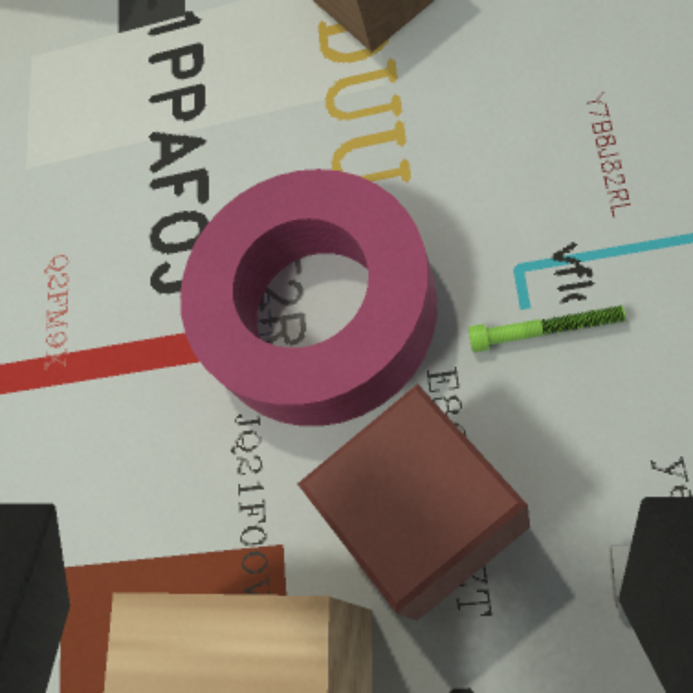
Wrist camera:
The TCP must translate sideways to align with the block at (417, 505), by 17 mm right.
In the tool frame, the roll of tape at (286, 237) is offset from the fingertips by 5 mm left, 5 mm up and 110 mm forward.
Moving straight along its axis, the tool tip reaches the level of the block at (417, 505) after 41 mm.
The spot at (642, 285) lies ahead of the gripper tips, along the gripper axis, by 89 mm.
